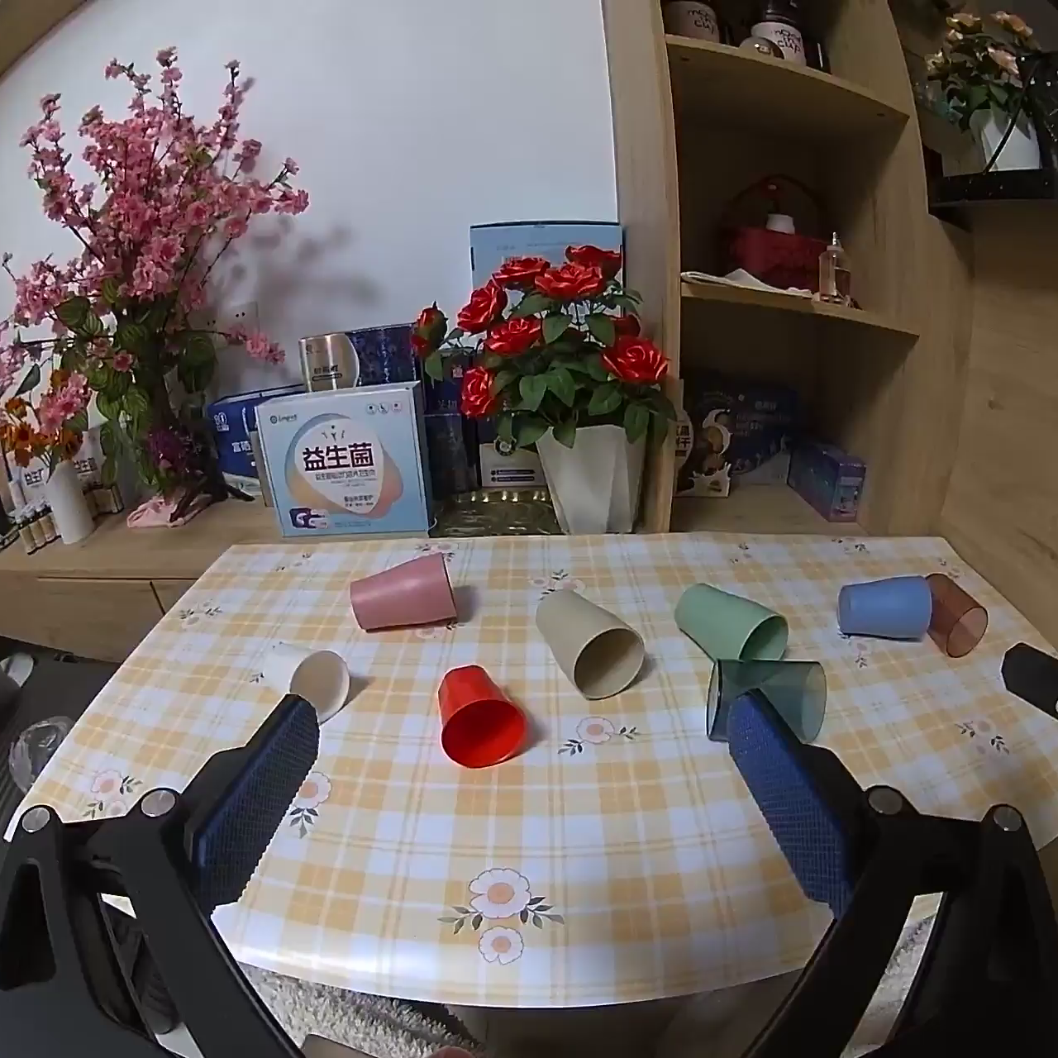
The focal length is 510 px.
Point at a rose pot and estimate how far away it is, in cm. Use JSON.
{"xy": [594, 479], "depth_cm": 70.2}
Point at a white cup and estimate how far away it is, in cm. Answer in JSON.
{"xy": [309, 673], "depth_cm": 40.6}
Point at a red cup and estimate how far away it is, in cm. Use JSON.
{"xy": [483, 729], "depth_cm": 39.8}
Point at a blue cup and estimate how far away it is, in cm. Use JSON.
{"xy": [893, 606], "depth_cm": 44.8}
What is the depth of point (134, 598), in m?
0.780
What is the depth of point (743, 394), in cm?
88.4
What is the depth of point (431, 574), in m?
0.517
